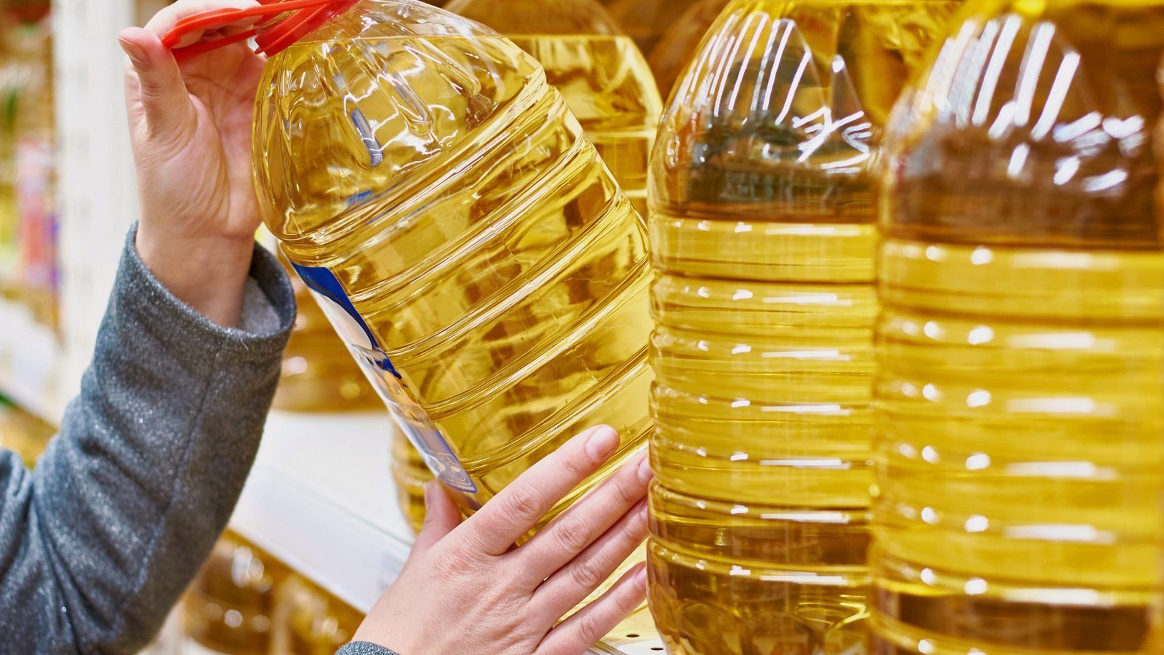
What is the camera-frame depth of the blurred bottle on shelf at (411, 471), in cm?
122.0
